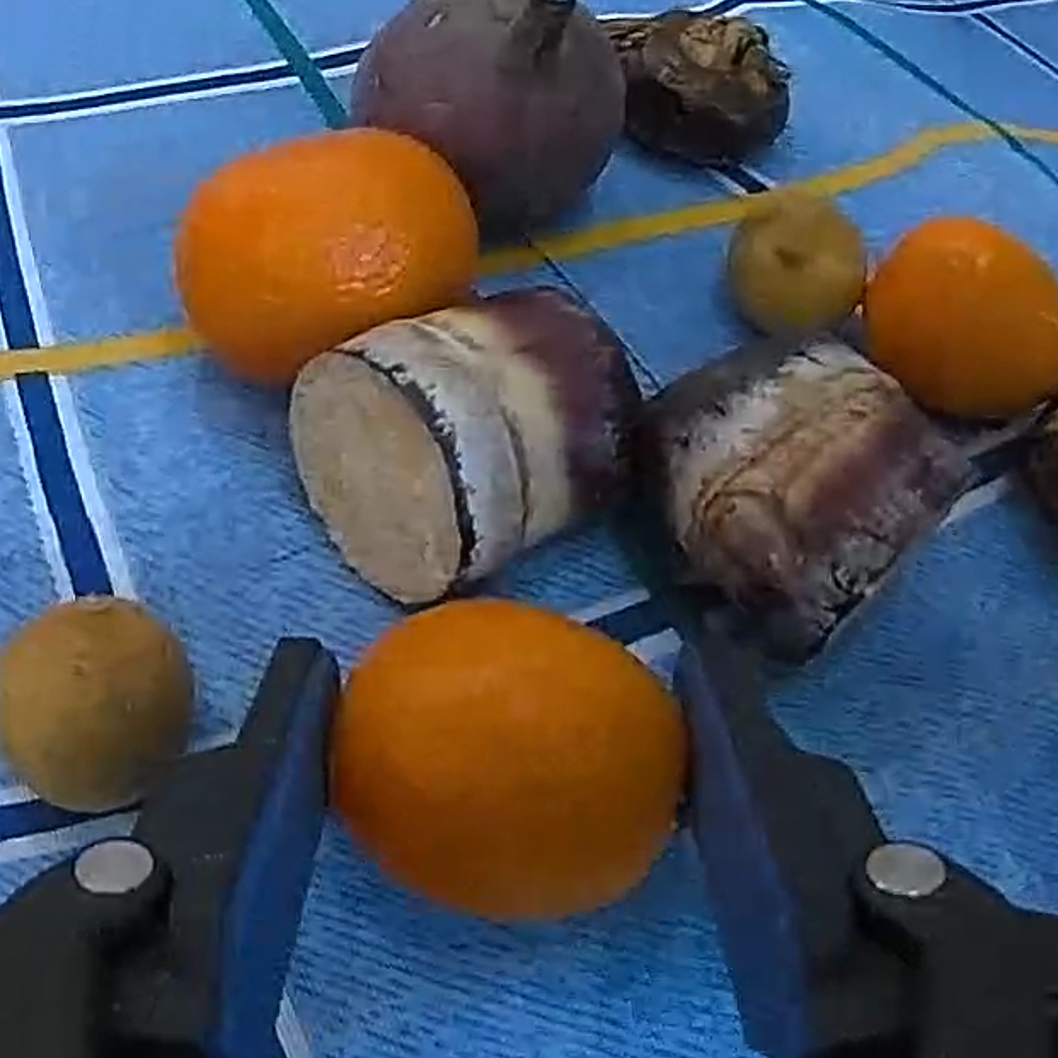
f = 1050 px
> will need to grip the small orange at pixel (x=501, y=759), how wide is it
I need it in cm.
Around 3.7 cm across.
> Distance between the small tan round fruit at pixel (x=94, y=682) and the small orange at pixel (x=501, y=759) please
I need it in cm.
Straight line: 5.0 cm.
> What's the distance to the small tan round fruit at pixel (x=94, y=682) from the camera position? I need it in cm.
11.3 cm.
